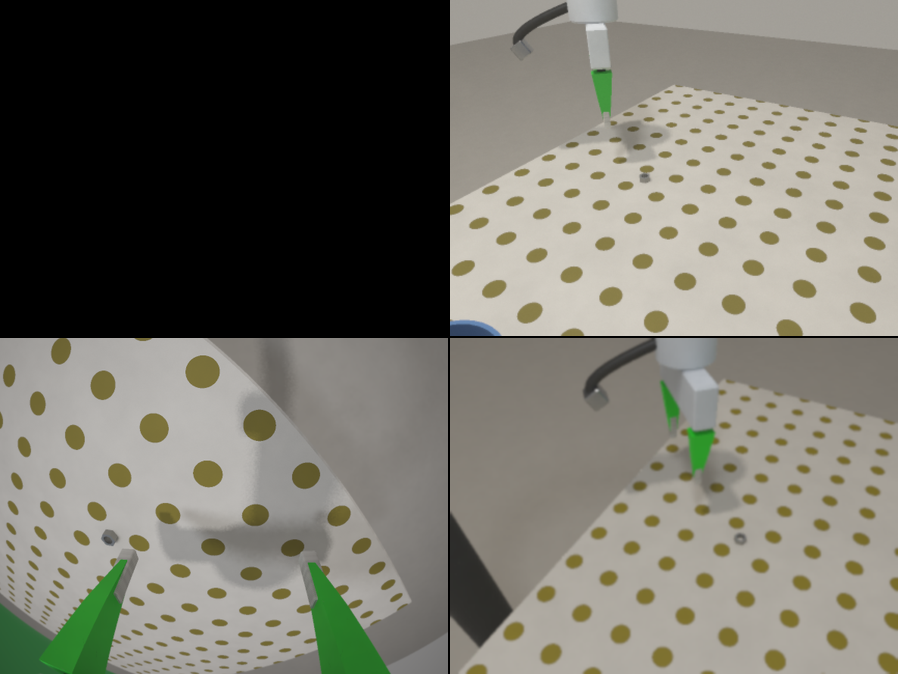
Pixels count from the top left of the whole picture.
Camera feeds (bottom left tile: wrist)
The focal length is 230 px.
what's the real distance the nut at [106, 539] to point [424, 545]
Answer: 163cm
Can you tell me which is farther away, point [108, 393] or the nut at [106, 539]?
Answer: The nut at [106, 539]
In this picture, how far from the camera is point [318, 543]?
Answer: 22cm
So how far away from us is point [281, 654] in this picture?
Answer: 39cm
